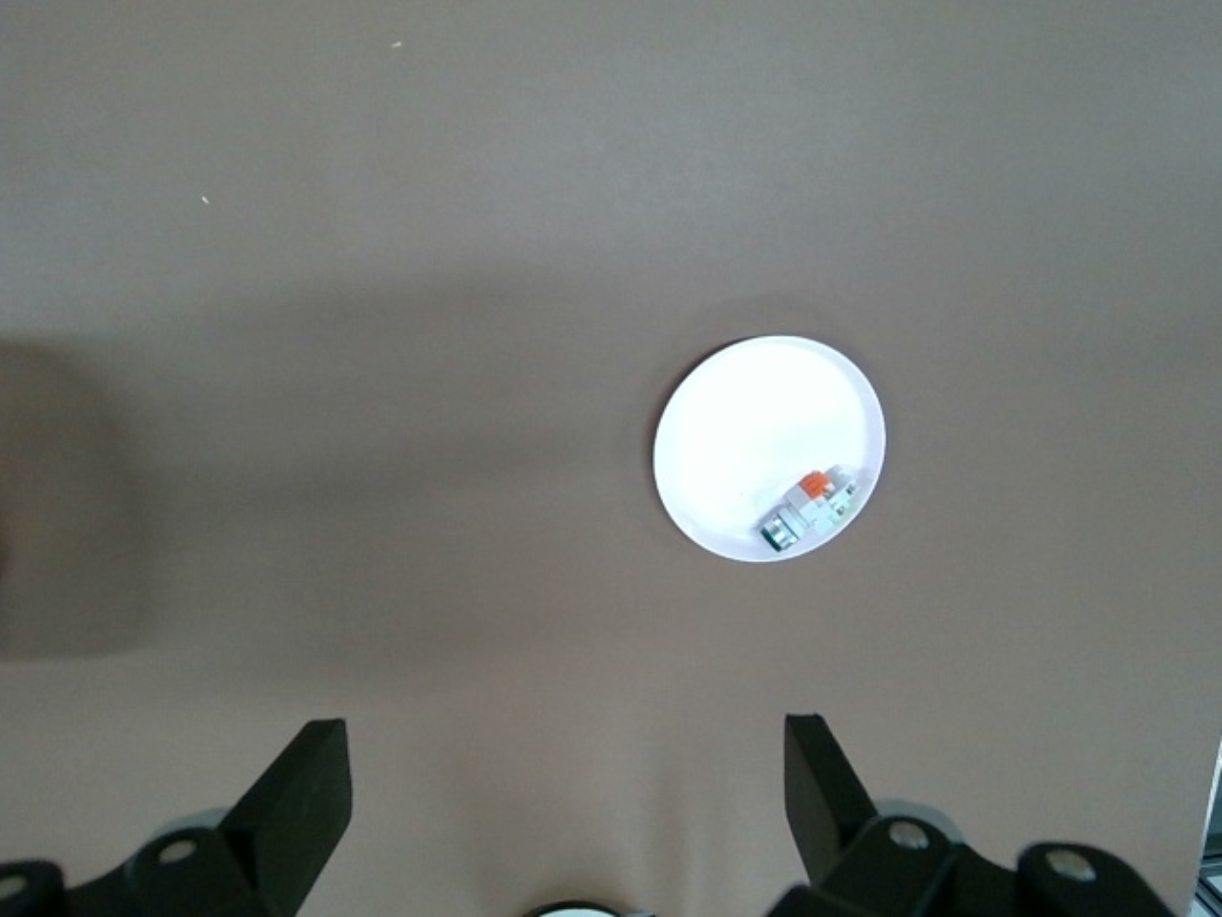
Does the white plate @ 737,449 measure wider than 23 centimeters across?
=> No
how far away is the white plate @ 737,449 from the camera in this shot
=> Approx. 0.587 meters
